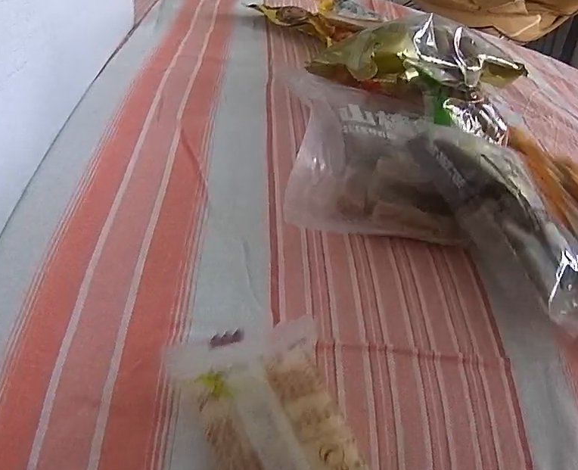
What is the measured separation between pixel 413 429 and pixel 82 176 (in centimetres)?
17.1

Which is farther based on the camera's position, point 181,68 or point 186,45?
point 186,45

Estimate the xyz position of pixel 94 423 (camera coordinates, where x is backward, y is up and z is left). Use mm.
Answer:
(-113, -51, 53)

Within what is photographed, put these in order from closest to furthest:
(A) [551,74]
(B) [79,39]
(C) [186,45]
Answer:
(B) [79,39] < (C) [186,45] < (A) [551,74]

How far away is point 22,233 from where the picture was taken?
6.53 inches

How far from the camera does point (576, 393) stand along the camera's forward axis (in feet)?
0.48

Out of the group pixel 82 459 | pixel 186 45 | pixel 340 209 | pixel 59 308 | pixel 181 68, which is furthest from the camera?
pixel 186 45

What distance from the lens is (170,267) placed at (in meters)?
0.16

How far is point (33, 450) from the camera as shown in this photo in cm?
10.3

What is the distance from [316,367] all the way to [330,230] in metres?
0.07

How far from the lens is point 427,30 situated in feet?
0.81

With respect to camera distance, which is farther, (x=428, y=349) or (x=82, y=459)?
(x=428, y=349)

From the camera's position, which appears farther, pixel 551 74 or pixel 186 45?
pixel 551 74

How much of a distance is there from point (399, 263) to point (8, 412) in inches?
5.82

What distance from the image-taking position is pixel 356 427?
12.5cm

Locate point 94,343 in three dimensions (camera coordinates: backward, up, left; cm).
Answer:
(-13.3, -3.3, 6.0)

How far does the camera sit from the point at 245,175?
8.24 inches

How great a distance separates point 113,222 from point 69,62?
120mm

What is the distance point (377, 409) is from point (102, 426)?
0.08 m

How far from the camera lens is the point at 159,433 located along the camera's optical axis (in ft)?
0.38

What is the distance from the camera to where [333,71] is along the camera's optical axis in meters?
0.27

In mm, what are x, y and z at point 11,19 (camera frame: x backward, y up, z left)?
(-153, 97, 105)

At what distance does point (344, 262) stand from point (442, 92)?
0.399ft
